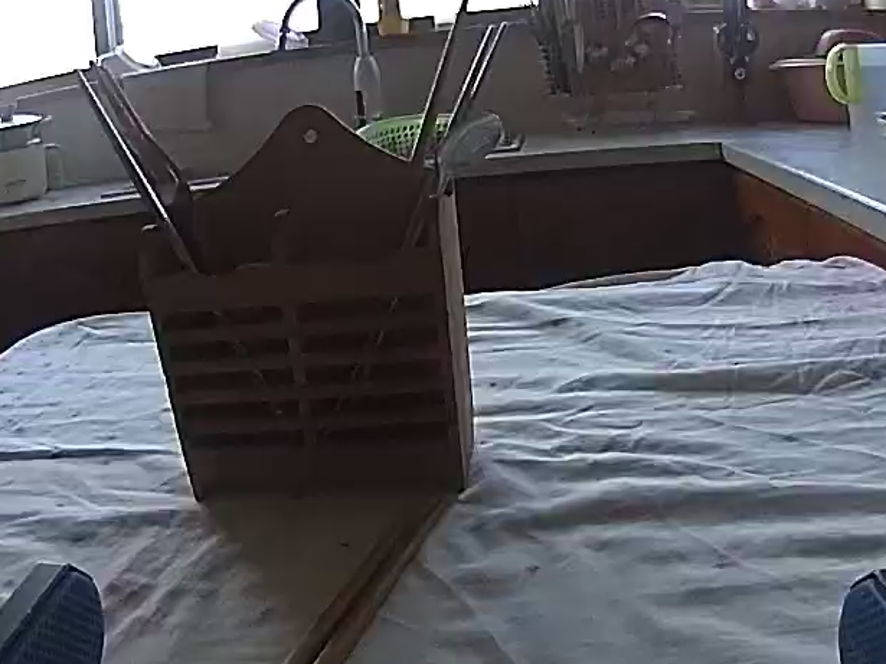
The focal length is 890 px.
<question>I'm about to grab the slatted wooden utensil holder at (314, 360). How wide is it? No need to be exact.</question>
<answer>150 mm.</answer>
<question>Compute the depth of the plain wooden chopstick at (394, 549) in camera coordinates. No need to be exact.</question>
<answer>362 mm.</answer>
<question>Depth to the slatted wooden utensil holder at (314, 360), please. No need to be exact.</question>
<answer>406 mm.</answer>
